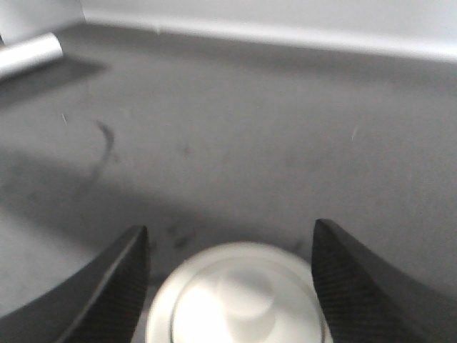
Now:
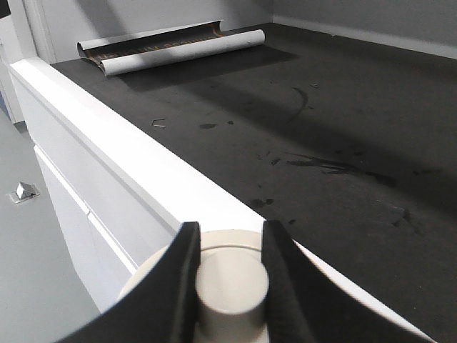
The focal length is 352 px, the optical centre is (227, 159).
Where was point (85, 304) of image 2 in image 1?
out of view
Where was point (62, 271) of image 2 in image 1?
out of view
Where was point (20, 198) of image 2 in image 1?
out of view
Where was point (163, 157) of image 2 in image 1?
out of view
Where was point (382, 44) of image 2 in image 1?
[214, 34]
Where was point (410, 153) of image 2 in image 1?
[256, 219]
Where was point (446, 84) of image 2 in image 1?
[288, 80]
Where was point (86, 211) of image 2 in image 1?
out of view
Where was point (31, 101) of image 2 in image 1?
out of view
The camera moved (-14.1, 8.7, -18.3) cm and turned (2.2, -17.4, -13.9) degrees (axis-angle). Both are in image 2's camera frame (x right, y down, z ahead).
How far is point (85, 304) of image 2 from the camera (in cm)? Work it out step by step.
In image 1: out of view, so can't triangulate
Depth by eye ≈ 128.5 cm
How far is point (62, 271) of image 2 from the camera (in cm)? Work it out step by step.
In image 1: out of view, so can't triangulate
Depth by eye ≈ 141.4 cm
